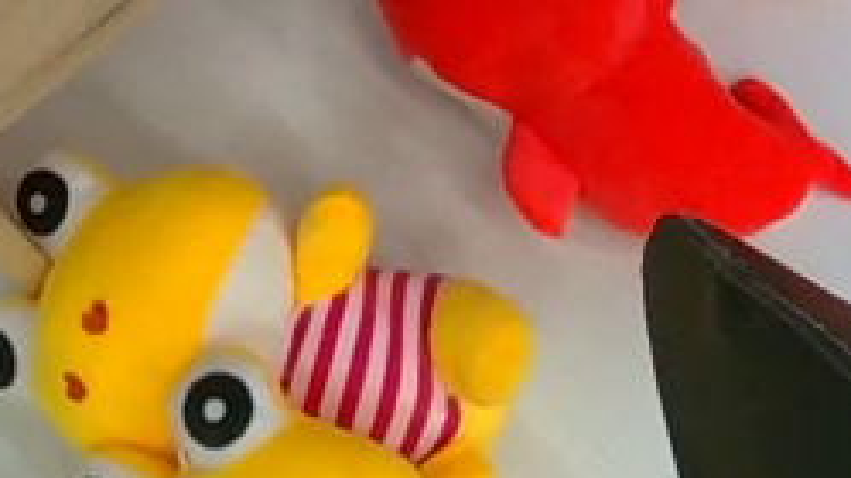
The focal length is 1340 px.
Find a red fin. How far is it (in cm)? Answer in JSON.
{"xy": [538, 182], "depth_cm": 49.0}
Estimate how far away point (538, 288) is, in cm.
53.9
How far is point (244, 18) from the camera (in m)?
0.578
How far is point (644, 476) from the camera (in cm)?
51.5
